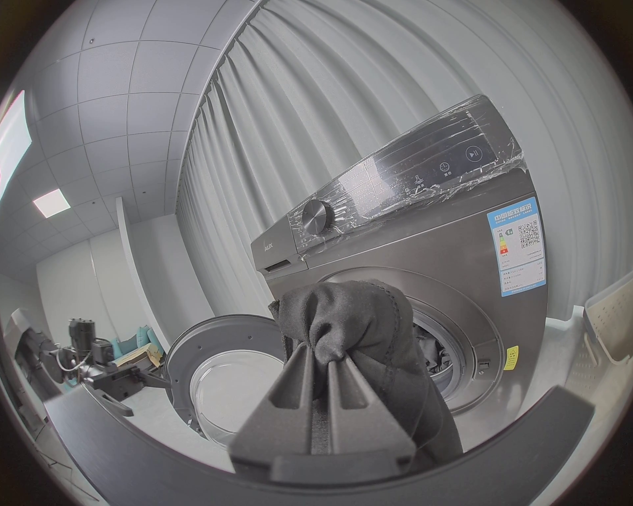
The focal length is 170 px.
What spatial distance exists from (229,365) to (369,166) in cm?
49.9

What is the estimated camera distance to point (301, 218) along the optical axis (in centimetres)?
30.4

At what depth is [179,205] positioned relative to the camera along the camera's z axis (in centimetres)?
305.5

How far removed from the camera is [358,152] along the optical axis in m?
0.74

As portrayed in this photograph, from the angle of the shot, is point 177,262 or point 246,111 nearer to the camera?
point 246,111

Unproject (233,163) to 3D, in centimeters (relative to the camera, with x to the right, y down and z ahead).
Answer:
(-70.4, -75.9, 127.5)

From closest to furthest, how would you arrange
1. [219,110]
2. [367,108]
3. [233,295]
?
[367,108], [219,110], [233,295]

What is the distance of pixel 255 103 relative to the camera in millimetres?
962

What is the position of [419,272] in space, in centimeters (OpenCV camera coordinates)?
(14.3, 2.7, 21.7)

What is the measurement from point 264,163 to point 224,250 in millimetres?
1221

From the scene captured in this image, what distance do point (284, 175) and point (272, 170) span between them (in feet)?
0.38

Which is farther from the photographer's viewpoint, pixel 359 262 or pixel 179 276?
pixel 179 276

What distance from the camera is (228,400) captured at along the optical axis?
12.20 inches

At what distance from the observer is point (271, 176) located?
1.07 metres

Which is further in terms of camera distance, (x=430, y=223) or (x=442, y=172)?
(x=430, y=223)

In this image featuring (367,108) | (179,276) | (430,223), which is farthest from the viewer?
(179,276)

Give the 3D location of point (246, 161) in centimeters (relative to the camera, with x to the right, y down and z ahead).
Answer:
(-55.6, -72.9, 121.2)

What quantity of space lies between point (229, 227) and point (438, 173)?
70.10 inches

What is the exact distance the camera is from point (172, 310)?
284.0cm

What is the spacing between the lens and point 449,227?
0.565 feet

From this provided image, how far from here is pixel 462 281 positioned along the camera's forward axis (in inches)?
7.07

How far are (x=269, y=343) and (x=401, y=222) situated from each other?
0.39 m

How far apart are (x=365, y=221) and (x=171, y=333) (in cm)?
423.9
